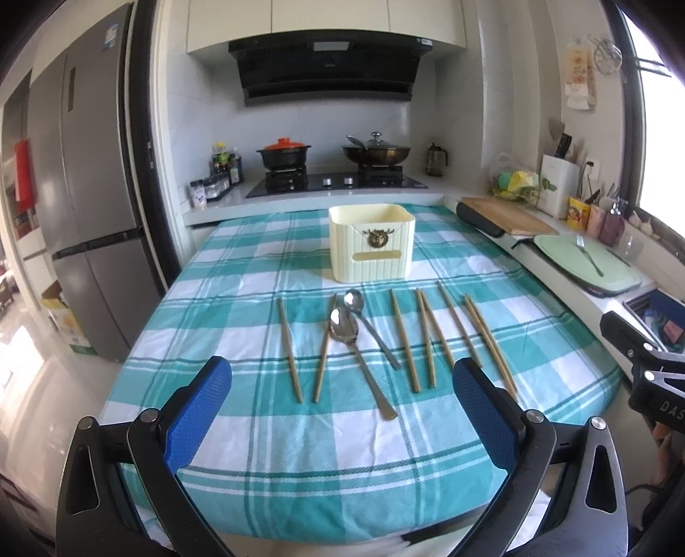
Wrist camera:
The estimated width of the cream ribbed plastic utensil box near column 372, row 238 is 16.0 centimetres.
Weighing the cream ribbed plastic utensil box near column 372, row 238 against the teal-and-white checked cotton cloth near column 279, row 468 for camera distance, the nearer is the teal-and-white checked cotton cloth.
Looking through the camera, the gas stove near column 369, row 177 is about 111.5 centimetres away.
